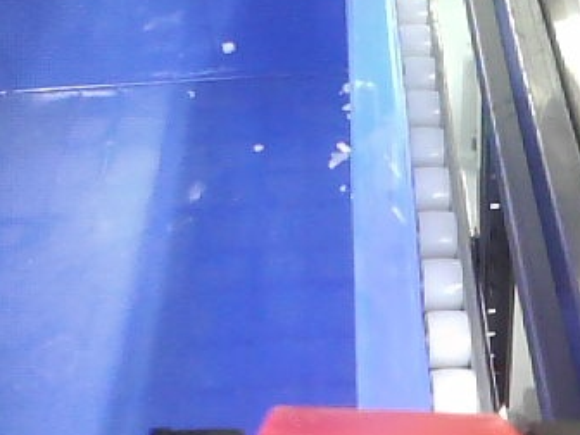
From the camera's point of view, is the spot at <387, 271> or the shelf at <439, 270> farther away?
The shelf at <439, 270>.
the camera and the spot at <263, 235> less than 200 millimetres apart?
Nope.
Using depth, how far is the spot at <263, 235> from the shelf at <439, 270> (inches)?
Approx. 6.1 inches.
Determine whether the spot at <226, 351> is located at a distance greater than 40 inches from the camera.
Nope.
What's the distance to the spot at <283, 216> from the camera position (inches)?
Approx. 19.4 inches.
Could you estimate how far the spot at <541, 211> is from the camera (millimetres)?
Approx. 475 millimetres.
